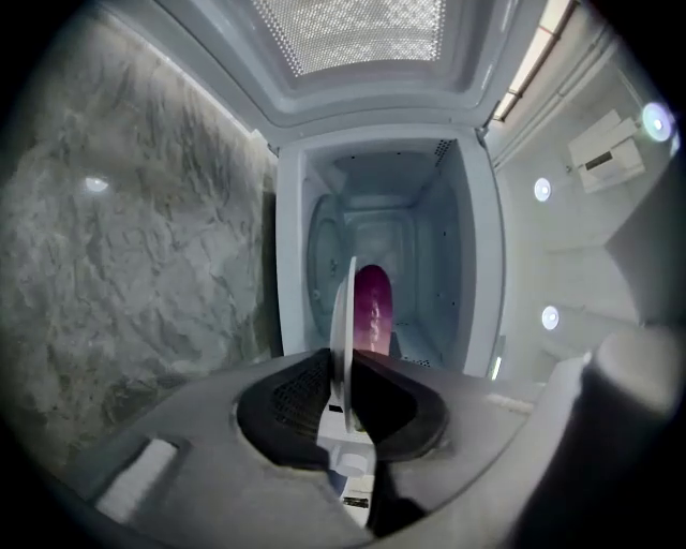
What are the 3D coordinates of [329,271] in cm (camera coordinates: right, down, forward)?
(-1.9, -0.4, 25.5)

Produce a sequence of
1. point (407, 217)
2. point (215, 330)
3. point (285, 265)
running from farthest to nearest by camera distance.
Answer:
point (407, 217) → point (285, 265) → point (215, 330)

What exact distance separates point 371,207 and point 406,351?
321 mm

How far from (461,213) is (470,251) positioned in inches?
1.69

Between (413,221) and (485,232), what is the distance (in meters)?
0.262

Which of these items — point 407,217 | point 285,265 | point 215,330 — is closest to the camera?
point 215,330

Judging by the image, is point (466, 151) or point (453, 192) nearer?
point (466, 151)

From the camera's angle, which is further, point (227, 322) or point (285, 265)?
point (285, 265)

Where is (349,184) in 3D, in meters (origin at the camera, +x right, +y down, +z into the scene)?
(0.015, -0.162, 0.271)

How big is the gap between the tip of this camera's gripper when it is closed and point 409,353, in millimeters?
182

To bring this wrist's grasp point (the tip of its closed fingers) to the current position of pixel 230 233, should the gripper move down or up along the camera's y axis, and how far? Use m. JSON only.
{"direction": "up", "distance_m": 0.091}

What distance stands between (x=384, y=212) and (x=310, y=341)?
0.342 metres

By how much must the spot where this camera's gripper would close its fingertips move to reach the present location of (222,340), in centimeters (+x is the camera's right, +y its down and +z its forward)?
(-11.0, 0.4, 0.5)

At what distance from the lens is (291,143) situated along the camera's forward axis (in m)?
0.147

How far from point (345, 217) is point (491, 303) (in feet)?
1.175

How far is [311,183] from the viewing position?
0.181 m

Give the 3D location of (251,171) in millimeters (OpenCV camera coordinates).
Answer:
(-97, -111, 143)

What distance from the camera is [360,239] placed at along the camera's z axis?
0.405 m

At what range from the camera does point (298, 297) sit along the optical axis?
164 mm

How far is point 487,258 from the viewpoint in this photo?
0.123 m

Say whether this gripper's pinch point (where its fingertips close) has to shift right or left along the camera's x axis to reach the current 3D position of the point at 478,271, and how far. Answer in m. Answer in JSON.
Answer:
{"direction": "right", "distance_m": 0.122}

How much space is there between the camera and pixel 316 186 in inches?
7.78

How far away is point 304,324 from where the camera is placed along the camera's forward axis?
0.546 feet

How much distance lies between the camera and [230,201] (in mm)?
124

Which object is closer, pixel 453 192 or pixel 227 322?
pixel 227 322

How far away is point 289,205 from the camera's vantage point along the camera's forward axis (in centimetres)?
15.9

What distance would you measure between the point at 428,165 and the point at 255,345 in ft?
1.003
